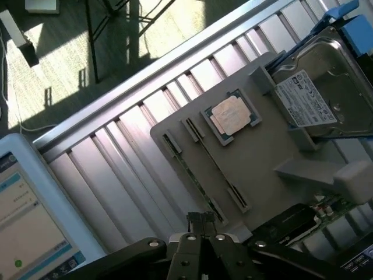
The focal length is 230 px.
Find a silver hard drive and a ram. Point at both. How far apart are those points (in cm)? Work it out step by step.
Silver hard drive: pixel (314, 87), depth ≈ 22.3 cm
Ram: pixel (195, 175), depth ≈ 31.5 cm
Offset across the image ≈ 15.1 cm
Depth offset = 31.5 - 22.3 = 9.2 cm
Total distance = sqrt(offset across the image^2 + depth offset^2) = sqrt(15.1^2 + 9.2^2) = 17.7 cm
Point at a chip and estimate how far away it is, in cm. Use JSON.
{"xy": [231, 115], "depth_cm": 30.3}
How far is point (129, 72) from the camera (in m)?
1.148
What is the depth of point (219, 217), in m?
0.300
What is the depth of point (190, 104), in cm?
31.7
